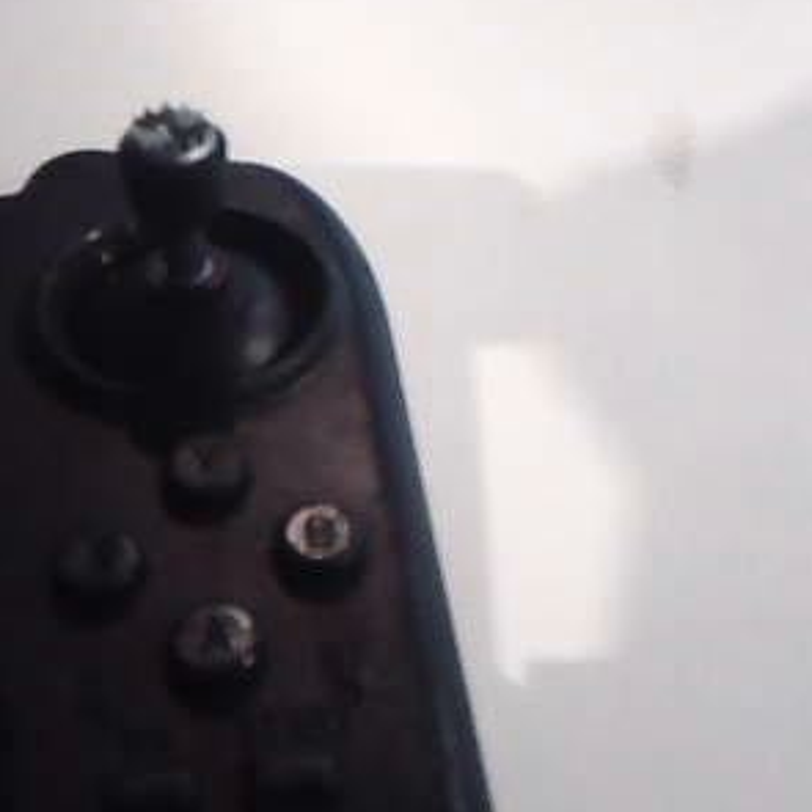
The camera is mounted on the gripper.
[INFO] the thumbstick at column 169, row 155 real-world length (centimeters): 1.7
